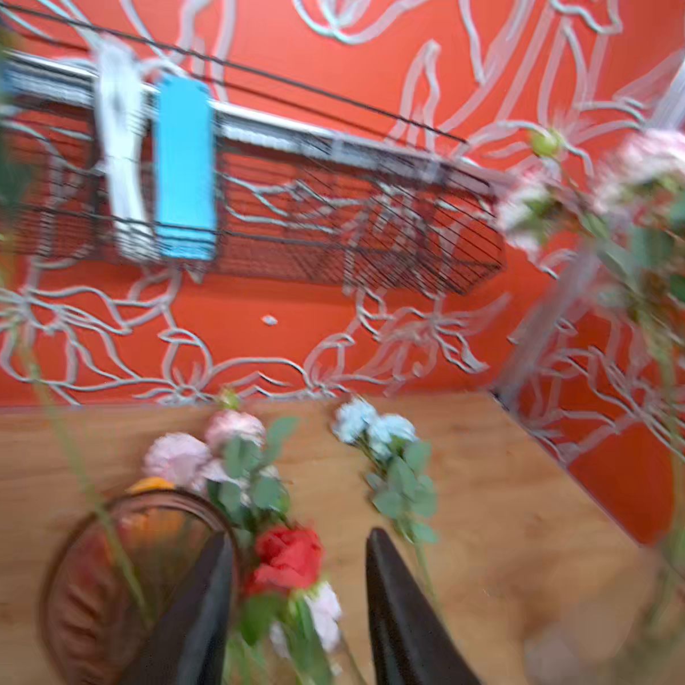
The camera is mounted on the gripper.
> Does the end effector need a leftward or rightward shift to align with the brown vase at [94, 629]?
Confirmed: left.
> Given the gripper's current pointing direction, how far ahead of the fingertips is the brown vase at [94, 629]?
About 5.0 cm.
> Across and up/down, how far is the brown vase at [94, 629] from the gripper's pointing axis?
Aligning the claw with the brown vase at [94, 629] in the end effector's frame takes 10.0 cm to the left and 12.6 cm down.
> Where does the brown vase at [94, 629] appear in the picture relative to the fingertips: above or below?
The brown vase at [94, 629] appears below the fingertips in the picture.
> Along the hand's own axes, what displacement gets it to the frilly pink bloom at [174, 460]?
It's 13.3 cm to the left, 23.0 cm down and 26.6 cm forward.
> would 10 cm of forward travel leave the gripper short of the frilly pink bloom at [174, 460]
Yes
